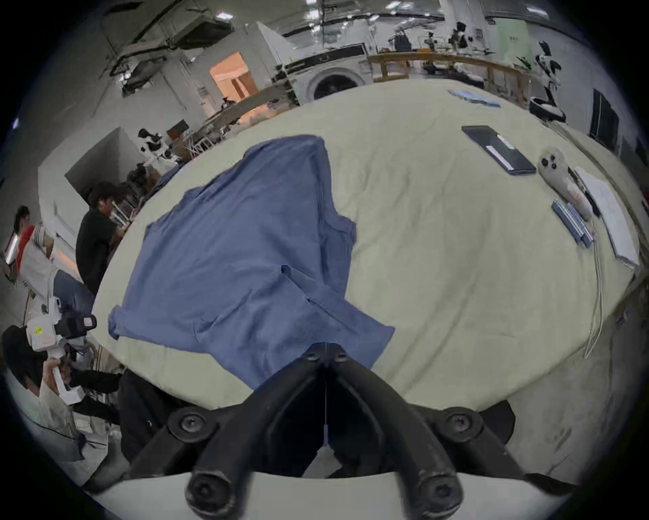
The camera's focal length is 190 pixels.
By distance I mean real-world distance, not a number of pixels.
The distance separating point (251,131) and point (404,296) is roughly 37.9 inches.
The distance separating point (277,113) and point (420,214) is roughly 80.7 inches.
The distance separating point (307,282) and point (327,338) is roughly 2.4 inches.
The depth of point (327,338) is 5.9 inches.
